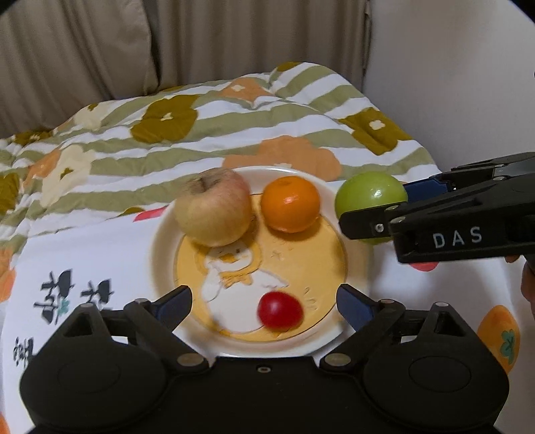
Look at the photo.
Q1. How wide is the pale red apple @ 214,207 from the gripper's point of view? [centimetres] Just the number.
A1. 7.0

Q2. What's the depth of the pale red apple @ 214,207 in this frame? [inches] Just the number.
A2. 7.8

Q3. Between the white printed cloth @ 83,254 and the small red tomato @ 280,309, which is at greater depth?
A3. white printed cloth

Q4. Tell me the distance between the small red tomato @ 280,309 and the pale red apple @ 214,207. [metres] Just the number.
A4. 0.095

